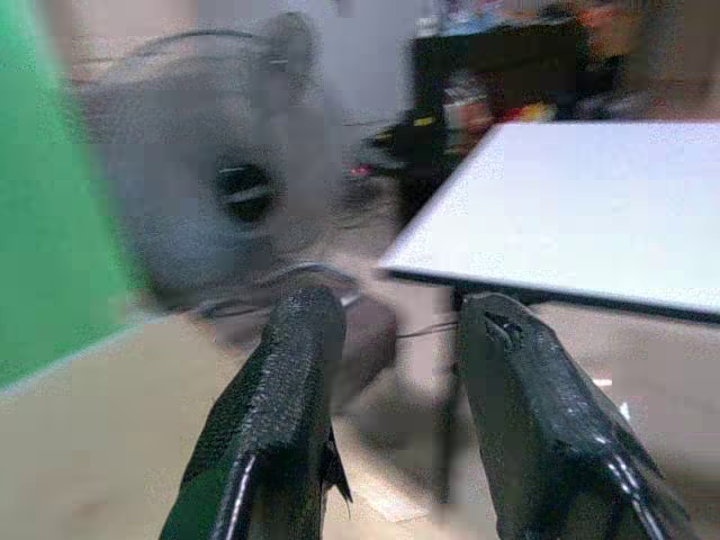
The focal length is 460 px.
<question>How far is it from the point at (208, 300) over to the point at (613, 141) (cm)?</question>
<answer>Around 79.2 cm</answer>
<question>How far into the scene is the point at (520, 327), counting from the camera (cm)?</question>
<answer>Around 7.6 cm</answer>
<question>Distance from camera: which is greater, the point at (318, 479) or the point at (613, 141)?</question>
<answer>The point at (613, 141)</answer>
<question>As seen in the photo, which lies farther from the camera: the point at (208, 300) or the point at (339, 313)?</question>
<answer>The point at (208, 300)</answer>
<question>How far away from the viewer does the point at (518, 315) sit (cm)?</question>
<answer>Around 8.0 cm</answer>
<question>Report the depth value at the point at (77, 366). Give it in cm.</question>
<answer>Around 39.9 cm</answer>
